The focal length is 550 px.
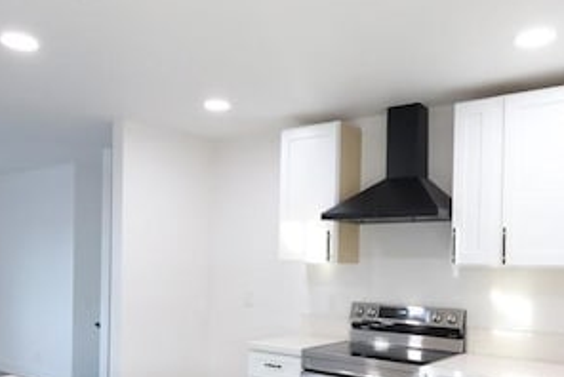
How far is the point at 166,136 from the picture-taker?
4.13 m

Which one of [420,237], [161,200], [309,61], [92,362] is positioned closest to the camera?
[309,61]

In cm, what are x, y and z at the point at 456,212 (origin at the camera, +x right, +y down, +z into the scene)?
(93, 14, 298)

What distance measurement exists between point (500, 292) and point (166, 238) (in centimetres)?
230

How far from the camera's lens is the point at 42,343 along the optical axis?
228 inches

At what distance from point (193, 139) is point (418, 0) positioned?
99.0 inches

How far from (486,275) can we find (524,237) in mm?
468

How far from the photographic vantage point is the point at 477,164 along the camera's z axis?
9.65 ft

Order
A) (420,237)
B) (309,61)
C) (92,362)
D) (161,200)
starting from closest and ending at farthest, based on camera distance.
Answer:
(309,61)
(420,237)
(161,200)
(92,362)

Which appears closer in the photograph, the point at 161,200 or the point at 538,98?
the point at 538,98

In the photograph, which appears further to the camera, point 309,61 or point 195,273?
point 195,273

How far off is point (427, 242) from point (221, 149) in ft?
6.07

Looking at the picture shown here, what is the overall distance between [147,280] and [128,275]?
0.19 meters

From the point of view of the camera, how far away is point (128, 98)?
3.36 m

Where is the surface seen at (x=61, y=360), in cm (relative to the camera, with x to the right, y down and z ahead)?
(-232, 181, 551)

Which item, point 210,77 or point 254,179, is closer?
point 210,77

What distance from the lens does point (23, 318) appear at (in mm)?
6123

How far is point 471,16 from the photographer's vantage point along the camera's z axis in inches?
88.4

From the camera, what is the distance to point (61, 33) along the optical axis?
2.43 m

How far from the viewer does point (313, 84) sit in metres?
3.07

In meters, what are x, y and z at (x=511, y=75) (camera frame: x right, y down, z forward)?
(1.13, -0.54, 2.86)

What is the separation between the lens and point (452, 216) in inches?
119

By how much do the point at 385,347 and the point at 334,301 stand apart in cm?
56
